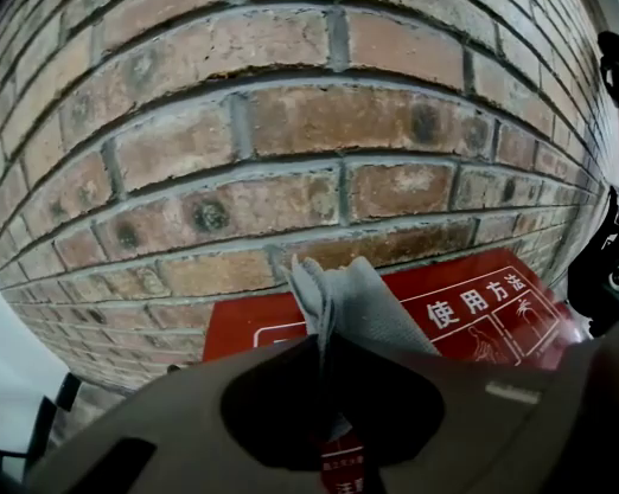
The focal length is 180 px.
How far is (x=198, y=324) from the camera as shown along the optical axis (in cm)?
20.0

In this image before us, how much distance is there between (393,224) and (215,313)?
0.179 m

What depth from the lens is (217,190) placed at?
0.125 metres

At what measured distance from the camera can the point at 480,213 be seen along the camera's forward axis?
167 millimetres

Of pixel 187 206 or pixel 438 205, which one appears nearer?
pixel 187 206

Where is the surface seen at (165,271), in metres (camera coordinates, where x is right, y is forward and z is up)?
(-0.147, 0.155, -0.025)

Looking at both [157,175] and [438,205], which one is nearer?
[157,175]

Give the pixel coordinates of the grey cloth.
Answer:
[356, 303]

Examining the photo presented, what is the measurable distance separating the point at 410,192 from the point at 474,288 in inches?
4.31

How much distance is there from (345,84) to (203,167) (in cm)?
11.6

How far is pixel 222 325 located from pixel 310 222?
0.110 meters

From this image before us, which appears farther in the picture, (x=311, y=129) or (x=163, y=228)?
(x=163, y=228)

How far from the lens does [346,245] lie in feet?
0.543

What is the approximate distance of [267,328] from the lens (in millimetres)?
124

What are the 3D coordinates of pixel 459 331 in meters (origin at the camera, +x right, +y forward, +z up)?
(0.111, 0.101, -0.063)

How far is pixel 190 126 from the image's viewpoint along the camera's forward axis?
98mm

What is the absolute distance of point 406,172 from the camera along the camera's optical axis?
0.134 m

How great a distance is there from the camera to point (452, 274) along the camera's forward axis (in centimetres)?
14.5
